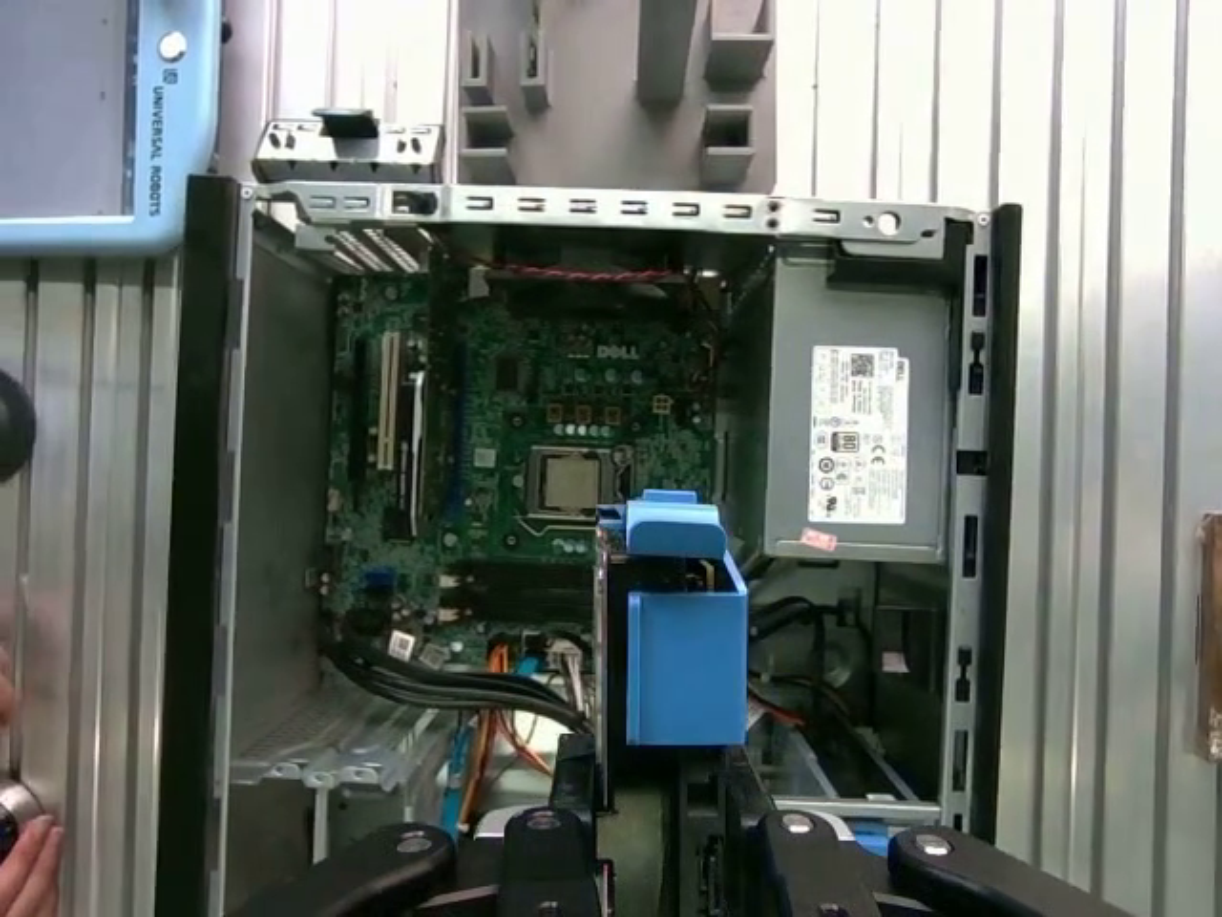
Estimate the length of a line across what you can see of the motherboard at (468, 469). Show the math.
Real span ≈ 24.2 cm
Opposite edges: (330, 464), (712, 480)
Span in the image = sqrt((712 - 330)^2 + (480 - 464)^2) = 382 px
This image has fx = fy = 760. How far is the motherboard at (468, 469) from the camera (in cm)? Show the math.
Depth = focal length * real span / span in the image = 760 * 24.2 / 382 = 48.1 cm
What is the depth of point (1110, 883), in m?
0.49
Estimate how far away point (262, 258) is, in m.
0.35
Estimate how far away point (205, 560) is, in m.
0.32
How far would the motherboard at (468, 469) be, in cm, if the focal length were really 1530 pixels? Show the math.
Depth = focal length * real span / span in the image = 1530 * 24.2 / 382 = 96.9 cm
